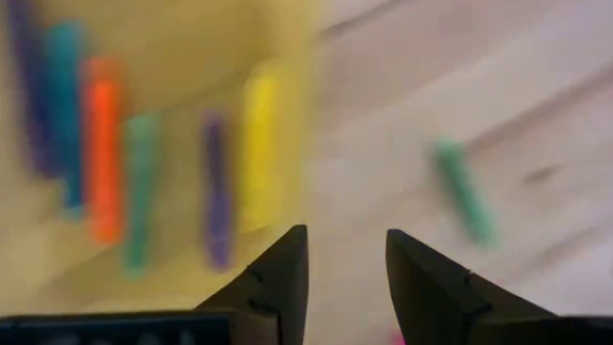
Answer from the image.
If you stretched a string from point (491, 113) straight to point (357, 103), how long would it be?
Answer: It comes to 8.6 centimetres.
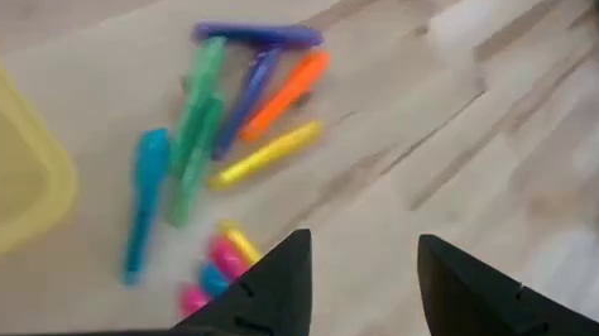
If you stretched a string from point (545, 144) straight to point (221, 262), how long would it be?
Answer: It comes to 37.9 centimetres.
